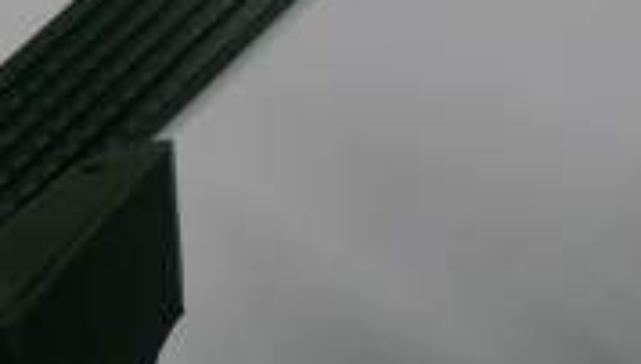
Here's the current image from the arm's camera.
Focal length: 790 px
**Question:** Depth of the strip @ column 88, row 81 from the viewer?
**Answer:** I'd estimate 16.0cm.

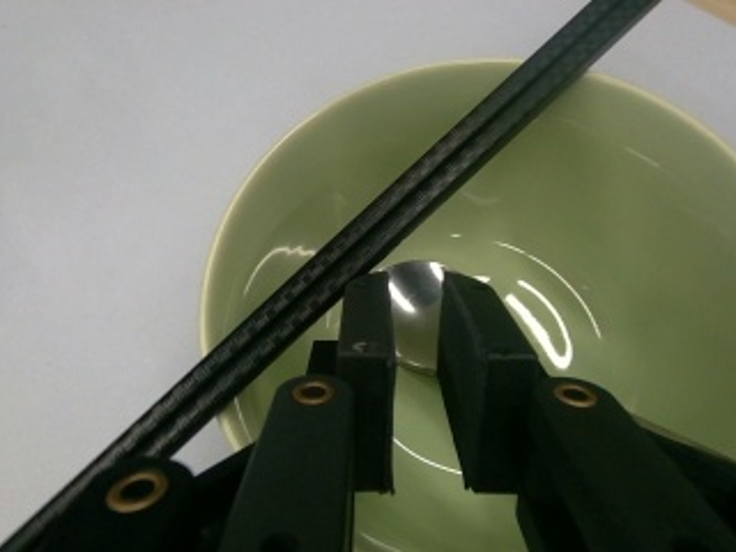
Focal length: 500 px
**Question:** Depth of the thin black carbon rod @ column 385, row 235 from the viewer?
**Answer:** I'd estimate 9.7cm.

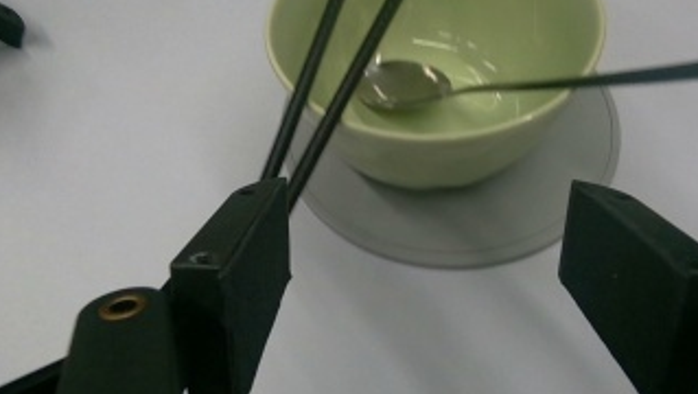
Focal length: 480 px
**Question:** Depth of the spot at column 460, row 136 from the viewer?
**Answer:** I'd estimate 13.8cm.

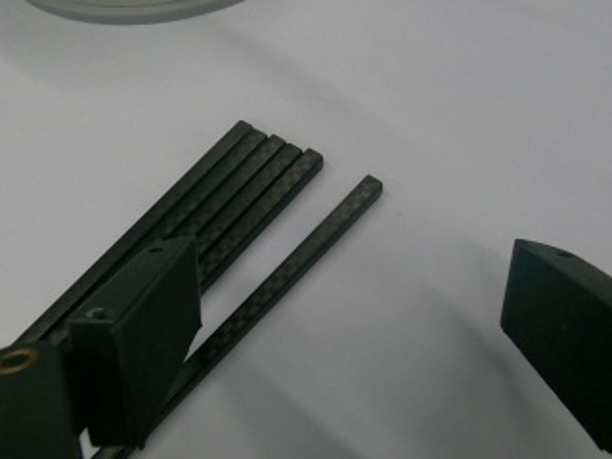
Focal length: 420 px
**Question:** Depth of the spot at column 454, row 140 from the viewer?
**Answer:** I'd estimate 14.1cm.

